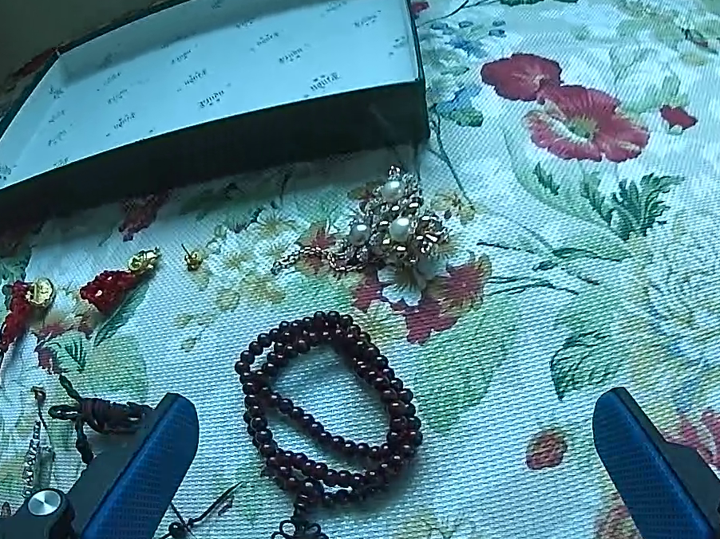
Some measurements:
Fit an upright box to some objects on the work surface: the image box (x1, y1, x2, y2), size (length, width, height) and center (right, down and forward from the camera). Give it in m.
pearl brooch: [275, 167, 448, 273], [0.063, 0.037, 0.018], [0.000, -0.008, 0.185] m

